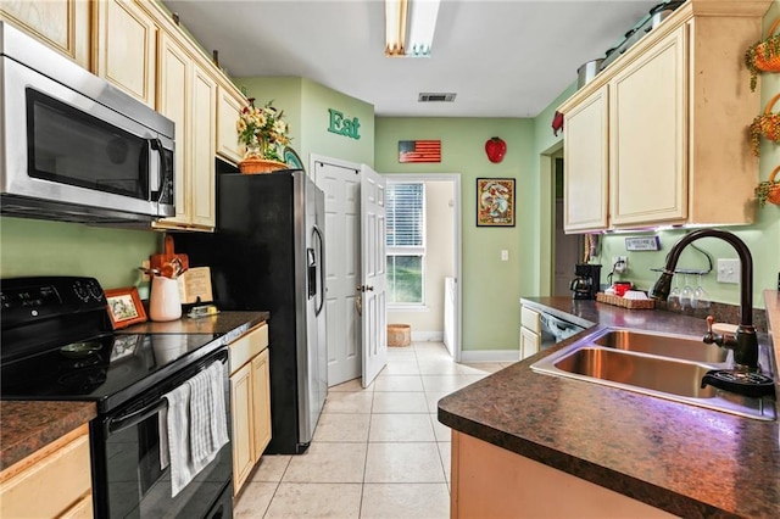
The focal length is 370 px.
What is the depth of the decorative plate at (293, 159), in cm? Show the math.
Opposite edges: (287, 146), (302, 170)
Actual size ~ 24.0 cm
Apparent size = sqrt((302 - 287)**2 + (170 - 146)**2) = 28 px
Depth = focal length * actual size / apparent size = 370 * 24.0 / 28 = 317.1 cm
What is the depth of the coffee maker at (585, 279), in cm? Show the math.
Opposite edges: (585, 263), (585, 299)
Actual size ~ 27.2 cm
Apparent size = 299 - 263 = 36 px
Depth = focal length * actual size / apparent size = 370 * 27.2 / 36 = 279.6 cm
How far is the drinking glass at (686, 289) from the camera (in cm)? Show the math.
Opposite edges: (688, 275), (683, 307)
Actual size ~ 17.1 cm
Apparent size = sqrt((688 - 683)**2 + (307 - 275)**2) = 32 px
Depth = focal length * actual size / apparent size = 370 * 17.1 / 32 = 197.7 cm
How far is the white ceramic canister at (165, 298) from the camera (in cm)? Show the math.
Opposite edges: (164, 276), (164, 321)
Actual size ~ 24.0 cm
Apparent size = 321 - 276 = 45 px
Depth = focal length * actual size / apparent size = 370 * 24.0 / 45 = 197.3 cm
